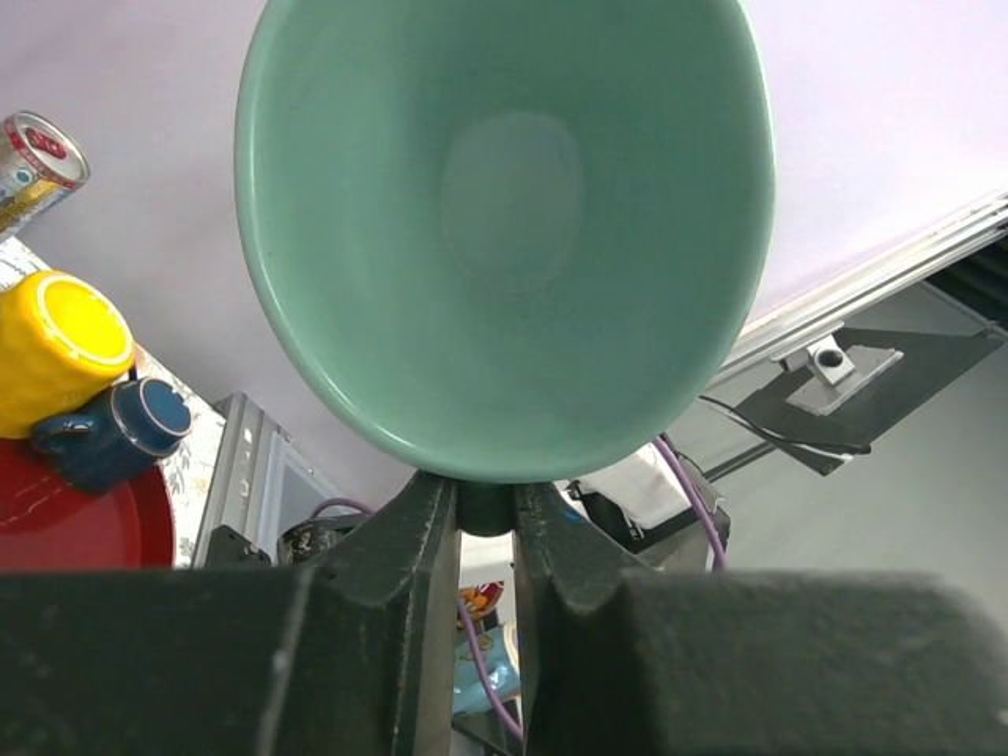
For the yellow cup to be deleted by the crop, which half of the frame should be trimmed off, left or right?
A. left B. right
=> A
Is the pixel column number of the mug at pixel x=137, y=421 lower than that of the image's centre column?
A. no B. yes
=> B
